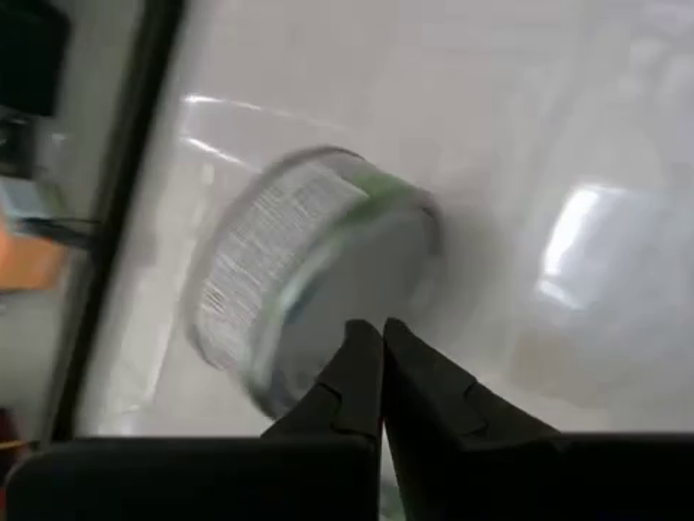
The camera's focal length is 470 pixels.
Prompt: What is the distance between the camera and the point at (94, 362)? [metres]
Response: 0.318

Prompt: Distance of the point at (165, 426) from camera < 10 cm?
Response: no

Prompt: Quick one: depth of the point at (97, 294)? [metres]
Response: 0.310

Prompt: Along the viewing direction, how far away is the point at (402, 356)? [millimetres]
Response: 85

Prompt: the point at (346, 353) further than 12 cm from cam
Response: no

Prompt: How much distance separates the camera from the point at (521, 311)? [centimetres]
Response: 18.2

